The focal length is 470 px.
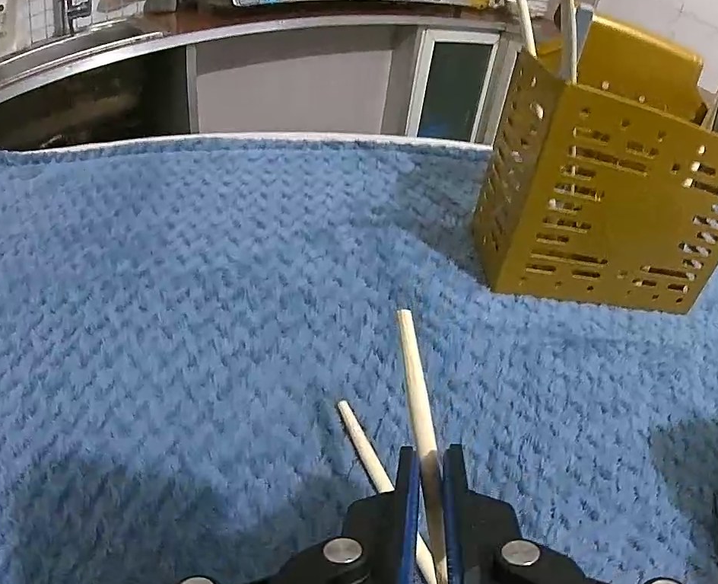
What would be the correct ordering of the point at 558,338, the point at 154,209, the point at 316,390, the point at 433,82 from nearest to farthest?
the point at 316,390 → the point at 558,338 → the point at 154,209 → the point at 433,82

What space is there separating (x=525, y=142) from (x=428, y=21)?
1.04 m

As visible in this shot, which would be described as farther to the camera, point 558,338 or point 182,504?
point 558,338

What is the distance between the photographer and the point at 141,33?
2.651 feet

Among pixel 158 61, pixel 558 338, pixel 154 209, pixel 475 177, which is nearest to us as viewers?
pixel 558 338

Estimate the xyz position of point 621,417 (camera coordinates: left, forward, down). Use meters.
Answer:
(-0.130, 0.203, 0.061)

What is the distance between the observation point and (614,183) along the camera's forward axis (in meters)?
0.21

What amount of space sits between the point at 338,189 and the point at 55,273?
0.666ft

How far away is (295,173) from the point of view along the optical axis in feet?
1.15

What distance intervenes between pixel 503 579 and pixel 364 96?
4.186 feet

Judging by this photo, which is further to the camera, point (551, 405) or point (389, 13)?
point (389, 13)

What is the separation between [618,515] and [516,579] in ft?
0.45

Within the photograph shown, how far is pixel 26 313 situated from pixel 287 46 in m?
0.94

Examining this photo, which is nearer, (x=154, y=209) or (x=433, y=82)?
(x=154, y=209)

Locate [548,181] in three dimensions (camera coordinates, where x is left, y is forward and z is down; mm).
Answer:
(-92, 216, -57)

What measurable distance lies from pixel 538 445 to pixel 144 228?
267 mm

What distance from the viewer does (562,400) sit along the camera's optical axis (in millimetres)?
210

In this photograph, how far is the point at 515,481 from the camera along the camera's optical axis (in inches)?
6.90

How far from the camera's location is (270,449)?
182 mm

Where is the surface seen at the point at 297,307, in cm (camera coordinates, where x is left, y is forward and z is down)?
(3.2, 24.3, 0.8)

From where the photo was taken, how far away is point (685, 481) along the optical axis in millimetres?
175

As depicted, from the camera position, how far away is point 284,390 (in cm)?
20.5

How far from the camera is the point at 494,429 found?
19.6cm
